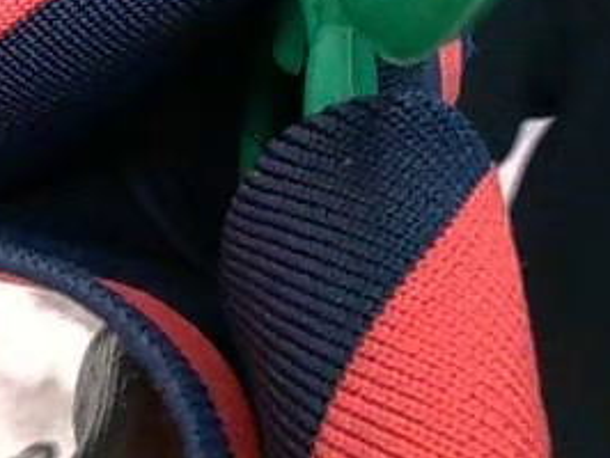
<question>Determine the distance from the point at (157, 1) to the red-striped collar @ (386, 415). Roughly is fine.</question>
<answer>4 cm</answer>
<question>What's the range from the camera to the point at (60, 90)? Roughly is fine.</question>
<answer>7 cm</answer>
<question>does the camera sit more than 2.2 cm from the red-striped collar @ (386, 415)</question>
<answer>yes</answer>
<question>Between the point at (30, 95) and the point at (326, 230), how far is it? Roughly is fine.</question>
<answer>3 cm</answer>
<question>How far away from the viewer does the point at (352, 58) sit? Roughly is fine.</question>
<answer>7 cm</answer>
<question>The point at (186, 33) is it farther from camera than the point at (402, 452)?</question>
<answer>yes</answer>
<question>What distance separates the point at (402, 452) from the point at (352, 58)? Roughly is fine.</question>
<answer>3 cm</answer>
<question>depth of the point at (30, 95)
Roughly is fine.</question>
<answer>7 cm</answer>
